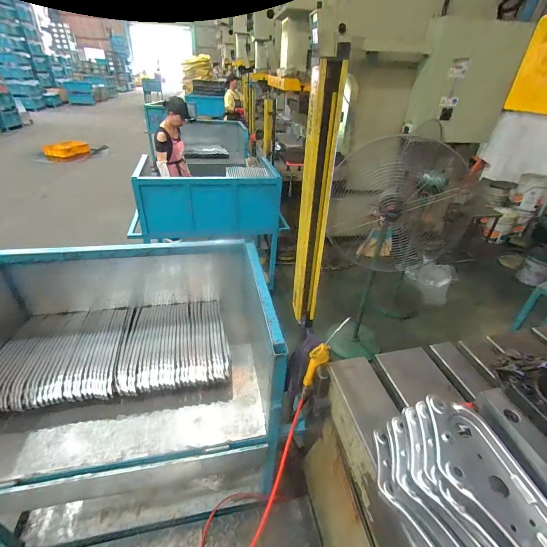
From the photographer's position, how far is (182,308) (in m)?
1.27

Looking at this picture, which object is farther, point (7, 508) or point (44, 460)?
point (7, 508)

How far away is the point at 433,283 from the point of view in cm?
245.4

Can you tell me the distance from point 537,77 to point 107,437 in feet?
3.92

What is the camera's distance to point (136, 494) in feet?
3.87

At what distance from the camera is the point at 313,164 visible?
563 mm

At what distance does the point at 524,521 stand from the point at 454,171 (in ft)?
7.59

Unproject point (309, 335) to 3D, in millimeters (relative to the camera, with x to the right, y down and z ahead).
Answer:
(102, 178, 855)

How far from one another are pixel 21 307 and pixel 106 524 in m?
0.86

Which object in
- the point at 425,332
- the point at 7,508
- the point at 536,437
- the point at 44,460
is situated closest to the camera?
the point at 536,437

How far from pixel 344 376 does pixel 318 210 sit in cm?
43.9

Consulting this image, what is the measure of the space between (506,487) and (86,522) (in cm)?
138.8

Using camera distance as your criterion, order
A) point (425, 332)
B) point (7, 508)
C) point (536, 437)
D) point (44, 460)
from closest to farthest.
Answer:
point (536, 437)
point (44, 460)
point (7, 508)
point (425, 332)

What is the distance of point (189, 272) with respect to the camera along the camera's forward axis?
4.142 feet

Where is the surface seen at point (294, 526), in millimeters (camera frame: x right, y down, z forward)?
(77, 946, 1117)

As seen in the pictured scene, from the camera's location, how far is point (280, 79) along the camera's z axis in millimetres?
2400

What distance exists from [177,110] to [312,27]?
3.470ft

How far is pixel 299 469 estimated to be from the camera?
52.21 inches

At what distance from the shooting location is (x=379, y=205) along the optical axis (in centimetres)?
157.6

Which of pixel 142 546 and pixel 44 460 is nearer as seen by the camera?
pixel 44 460

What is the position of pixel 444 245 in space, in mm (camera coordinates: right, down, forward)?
(1480, -245, 2584)

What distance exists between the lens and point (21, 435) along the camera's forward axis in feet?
2.78

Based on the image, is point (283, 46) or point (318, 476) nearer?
point (318, 476)
